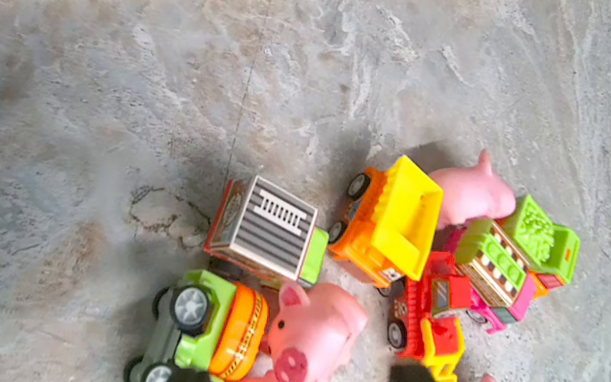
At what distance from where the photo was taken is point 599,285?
32.7 cm

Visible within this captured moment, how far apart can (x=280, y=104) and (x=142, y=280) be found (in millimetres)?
91

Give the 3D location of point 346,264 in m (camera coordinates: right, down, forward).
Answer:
(0.018, 0.029, 0.237)

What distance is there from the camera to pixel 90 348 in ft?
0.630

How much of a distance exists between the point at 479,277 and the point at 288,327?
0.319 ft

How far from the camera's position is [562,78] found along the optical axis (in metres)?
0.340

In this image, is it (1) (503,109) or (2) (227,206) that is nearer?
(2) (227,206)

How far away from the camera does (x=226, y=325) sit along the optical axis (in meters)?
0.192

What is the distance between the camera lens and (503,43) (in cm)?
31.7

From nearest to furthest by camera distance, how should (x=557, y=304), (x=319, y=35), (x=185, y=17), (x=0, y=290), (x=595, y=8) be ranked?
(x=0, y=290)
(x=185, y=17)
(x=319, y=35)
(x=557, y=304)
(x=595, y=8)

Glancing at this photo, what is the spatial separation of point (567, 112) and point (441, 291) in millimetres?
179

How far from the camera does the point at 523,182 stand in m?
0.308

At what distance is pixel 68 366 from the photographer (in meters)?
0.189

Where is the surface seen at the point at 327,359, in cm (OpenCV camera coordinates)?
(0.7, 5.3, 19.4)

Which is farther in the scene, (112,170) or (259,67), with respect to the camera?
(259,67)

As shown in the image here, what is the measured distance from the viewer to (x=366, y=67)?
26.3cm

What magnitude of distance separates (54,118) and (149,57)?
43 millimetres

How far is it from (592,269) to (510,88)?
0.113 metres

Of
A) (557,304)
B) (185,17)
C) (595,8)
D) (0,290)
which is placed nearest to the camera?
(0,290)

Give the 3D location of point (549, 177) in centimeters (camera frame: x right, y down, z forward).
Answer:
(14.8, -1.0, 32.0)

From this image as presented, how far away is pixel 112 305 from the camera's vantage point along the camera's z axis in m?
0.196

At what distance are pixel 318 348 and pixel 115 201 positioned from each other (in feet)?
0.294
